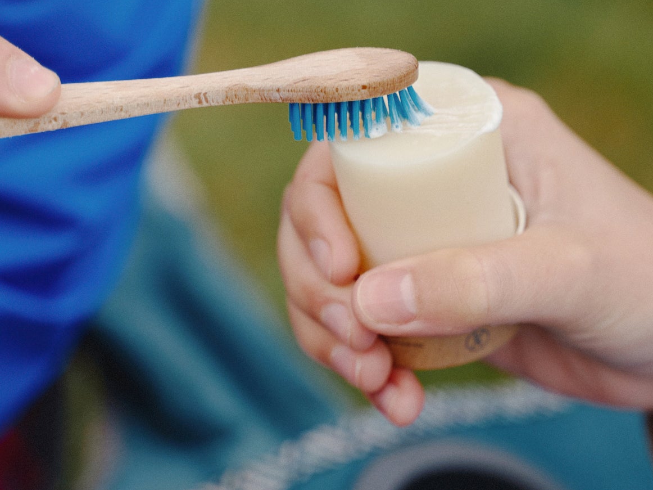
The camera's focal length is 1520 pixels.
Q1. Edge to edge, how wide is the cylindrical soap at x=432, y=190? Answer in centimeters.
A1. Probably around 3.9 cm.

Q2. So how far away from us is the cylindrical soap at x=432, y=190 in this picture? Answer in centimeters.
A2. It's about 33.3 cm away.

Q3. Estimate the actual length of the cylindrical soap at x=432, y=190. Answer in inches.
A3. Somewhere around 2.7 in.

